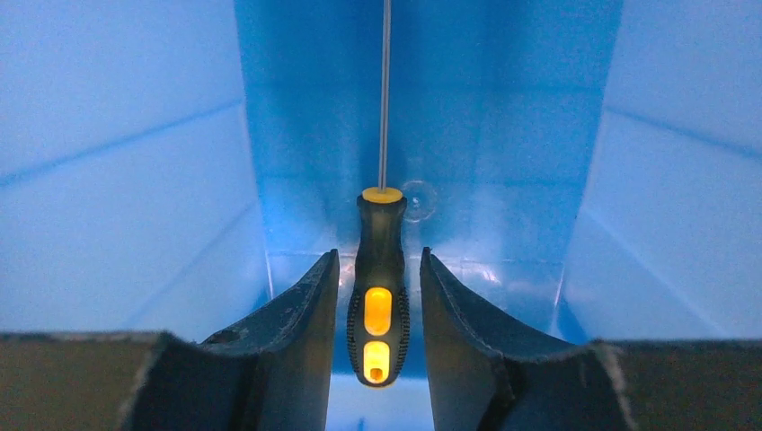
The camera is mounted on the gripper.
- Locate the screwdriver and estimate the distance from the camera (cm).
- (378, 296), 15 cm
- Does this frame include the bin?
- Yes
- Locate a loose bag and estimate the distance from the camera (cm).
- Not in view
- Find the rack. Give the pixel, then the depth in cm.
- Not in view
